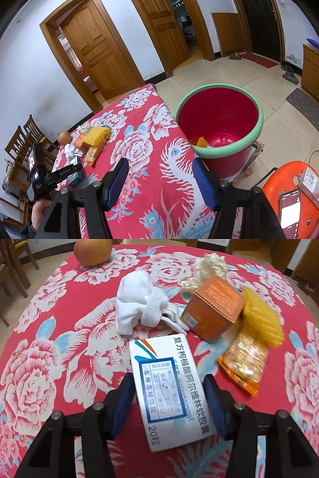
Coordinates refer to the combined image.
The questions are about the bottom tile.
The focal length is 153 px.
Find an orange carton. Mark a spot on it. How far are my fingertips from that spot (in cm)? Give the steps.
Where the fingertips would meet: at (170, 377), depth ≈ 13.1 cm
Orange carton: at (212, 308), depth ≈ 12.4 cm
Ahead = object depth - fingertip depth = 12.4 - 13.1 = -0.7 cm
Right of the fingertips ≈ 3.6 cm
Down from the fingertips ≈ -5.9 cm
Total distance = sqrt(ahead^2 + right^2 + down^2) = sqrt((-0.7)^2 + 3.6^2 + (-5.9)^2) = 6.9 cm
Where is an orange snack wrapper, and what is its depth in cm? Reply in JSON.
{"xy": [245, 364], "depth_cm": 13.0}
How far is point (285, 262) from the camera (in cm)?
147.1
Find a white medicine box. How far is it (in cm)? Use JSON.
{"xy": [166, 383], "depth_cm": 10.8}
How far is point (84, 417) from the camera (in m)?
0.062
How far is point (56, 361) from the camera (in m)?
0.127
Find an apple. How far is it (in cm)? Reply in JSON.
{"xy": [93, 247], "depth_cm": 19.2}
